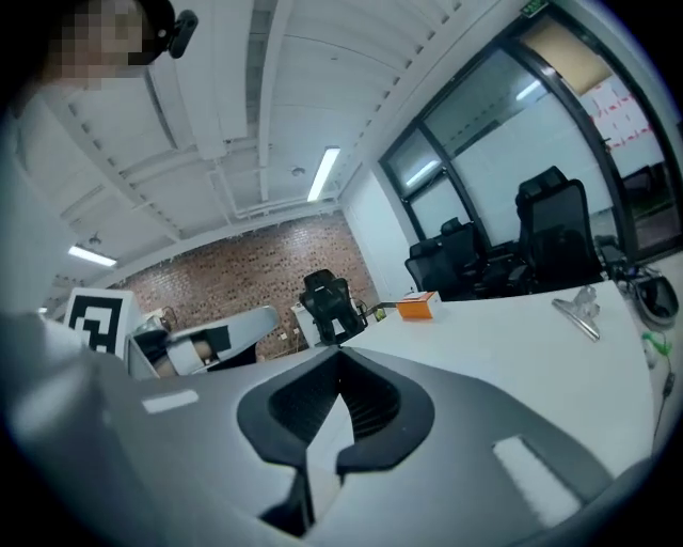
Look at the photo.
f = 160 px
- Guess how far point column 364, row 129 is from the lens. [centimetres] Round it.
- 197 cm
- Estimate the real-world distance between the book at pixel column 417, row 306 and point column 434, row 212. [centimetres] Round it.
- 207 cm
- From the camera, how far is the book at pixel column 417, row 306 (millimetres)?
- 542 mm
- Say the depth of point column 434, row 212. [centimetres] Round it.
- 206 cm
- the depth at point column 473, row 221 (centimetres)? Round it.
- 160 cm
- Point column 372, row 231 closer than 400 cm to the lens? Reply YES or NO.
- YES
